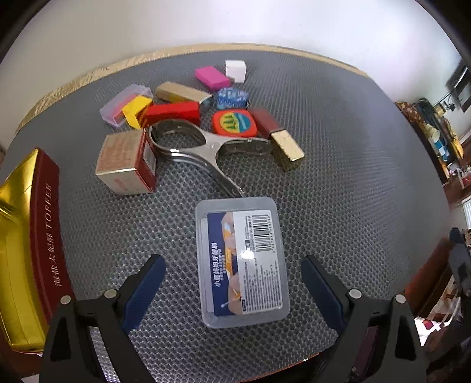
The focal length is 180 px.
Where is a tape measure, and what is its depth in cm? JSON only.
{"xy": [234, 123], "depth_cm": 19.0}
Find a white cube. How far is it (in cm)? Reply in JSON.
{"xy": [236, 68], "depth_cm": 22.2}
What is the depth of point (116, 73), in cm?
25.5
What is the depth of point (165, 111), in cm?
17.8
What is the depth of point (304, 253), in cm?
16.0
